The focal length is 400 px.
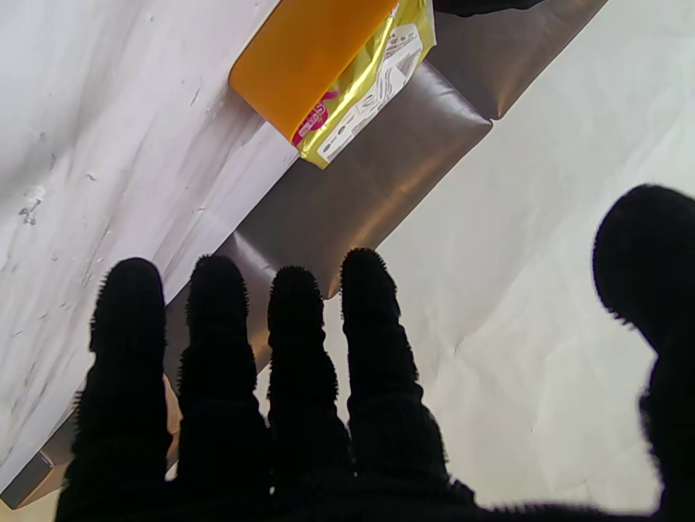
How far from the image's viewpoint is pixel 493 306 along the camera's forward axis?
61.6cm

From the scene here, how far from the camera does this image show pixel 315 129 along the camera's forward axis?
0.859ft

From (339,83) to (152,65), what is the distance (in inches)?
4.52

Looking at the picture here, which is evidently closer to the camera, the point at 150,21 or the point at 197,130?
the point at 150,21

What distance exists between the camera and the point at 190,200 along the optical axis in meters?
0.355

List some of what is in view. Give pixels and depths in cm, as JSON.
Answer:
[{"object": "box", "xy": [303, 51], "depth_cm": 24.7}]

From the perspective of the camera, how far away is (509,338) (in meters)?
0.615

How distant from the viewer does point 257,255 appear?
0.597 meters

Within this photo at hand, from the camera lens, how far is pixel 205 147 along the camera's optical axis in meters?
0.302

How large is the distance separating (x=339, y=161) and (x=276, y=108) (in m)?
0.365

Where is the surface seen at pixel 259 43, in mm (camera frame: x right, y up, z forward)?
(-57, 140, 249)

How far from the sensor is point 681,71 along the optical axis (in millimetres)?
676

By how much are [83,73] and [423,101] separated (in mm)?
557

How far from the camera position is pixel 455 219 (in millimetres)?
624

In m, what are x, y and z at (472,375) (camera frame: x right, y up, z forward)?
(0.180, -0.168, 0.604)

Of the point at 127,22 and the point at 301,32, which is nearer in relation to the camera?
the point at 127,22

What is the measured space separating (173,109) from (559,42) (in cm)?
66.6

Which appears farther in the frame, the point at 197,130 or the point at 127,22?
the point at 197,130
